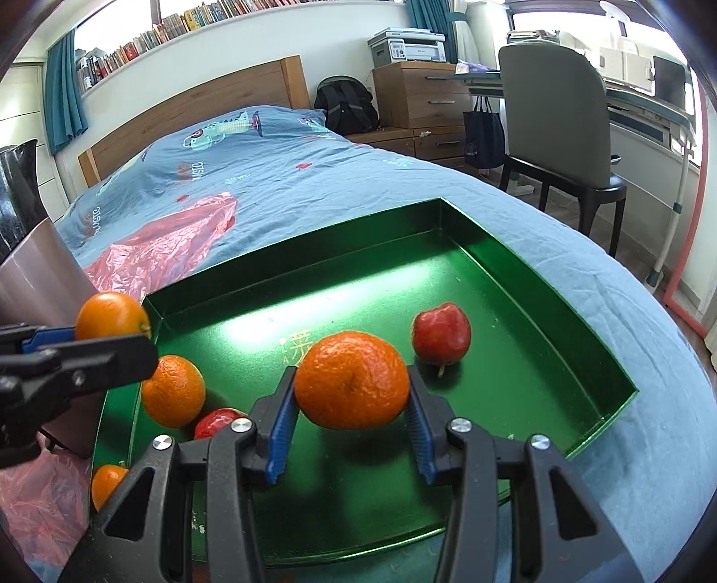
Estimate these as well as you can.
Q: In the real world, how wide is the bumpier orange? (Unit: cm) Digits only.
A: 4.2
